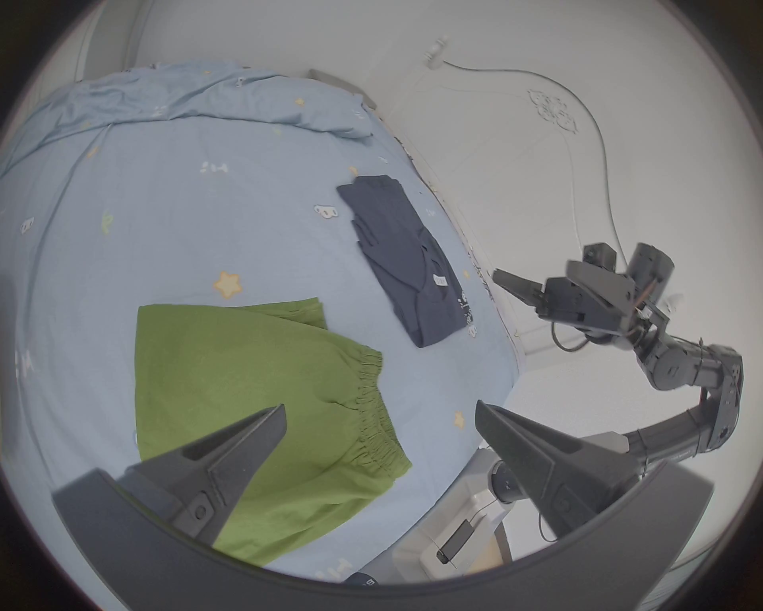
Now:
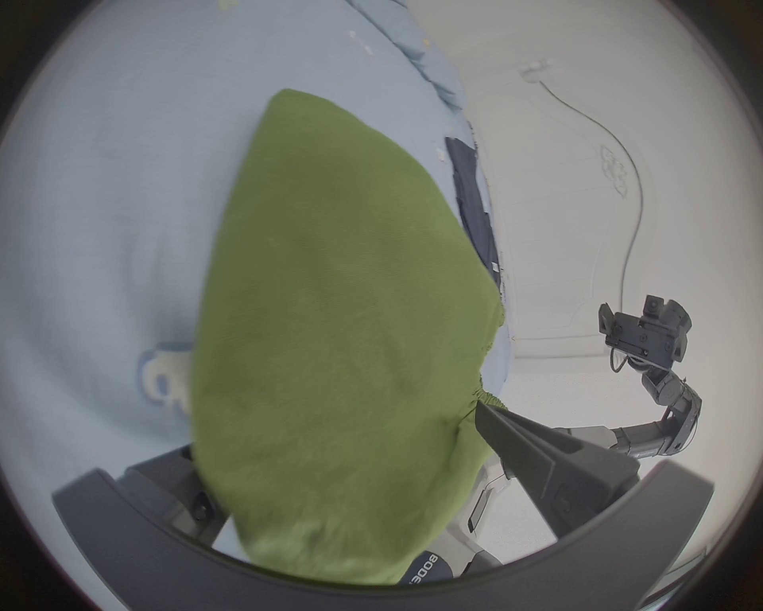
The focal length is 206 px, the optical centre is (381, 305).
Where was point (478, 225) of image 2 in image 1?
[401, 252]
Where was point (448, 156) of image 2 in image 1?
[344, 205]
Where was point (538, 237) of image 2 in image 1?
[503, 220]
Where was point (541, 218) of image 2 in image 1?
[499, 199]
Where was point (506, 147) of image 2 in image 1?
[440, 144]
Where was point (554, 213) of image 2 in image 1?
[509, 187]
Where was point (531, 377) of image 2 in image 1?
[548, 370]
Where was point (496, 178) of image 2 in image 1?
[442, 179]
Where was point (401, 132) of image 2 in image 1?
[259, 233]
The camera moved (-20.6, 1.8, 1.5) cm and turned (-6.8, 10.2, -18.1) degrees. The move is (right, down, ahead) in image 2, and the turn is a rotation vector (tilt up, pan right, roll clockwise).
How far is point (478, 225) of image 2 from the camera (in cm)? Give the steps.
Same point in image 1: (401, 252)
Lens distortion: too large to triangulate
Depth by eye ≈ 41.2 cm
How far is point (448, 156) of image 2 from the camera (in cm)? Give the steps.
Same point in image 1: (344, 205)
Lens distortion: too large to triangulate
Depth by eye ≈ 35.8 cm
